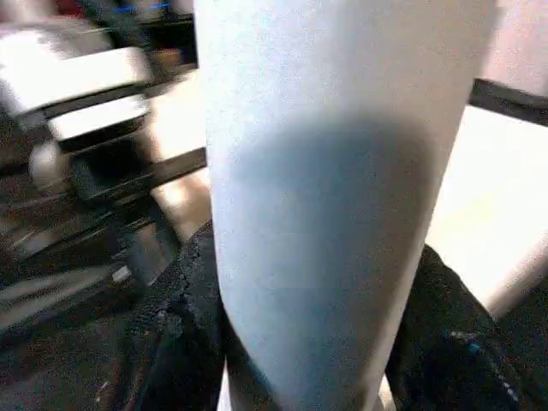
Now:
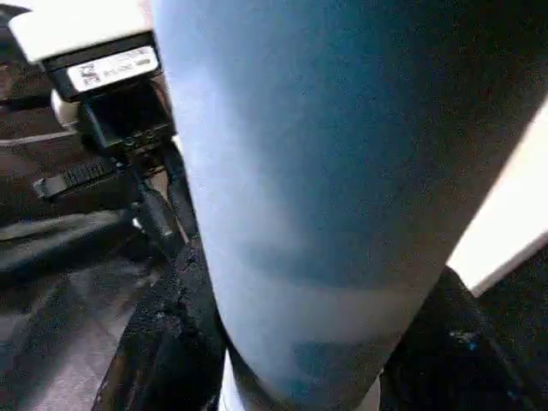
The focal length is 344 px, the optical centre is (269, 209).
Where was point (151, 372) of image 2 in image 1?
on the gripper
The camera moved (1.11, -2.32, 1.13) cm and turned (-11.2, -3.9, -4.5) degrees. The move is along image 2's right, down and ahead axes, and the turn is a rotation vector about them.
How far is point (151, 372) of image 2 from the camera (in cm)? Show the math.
Same point in image 1: it moves with the camera, so can't triangulate
Estimated depth ~ 6.0 cm
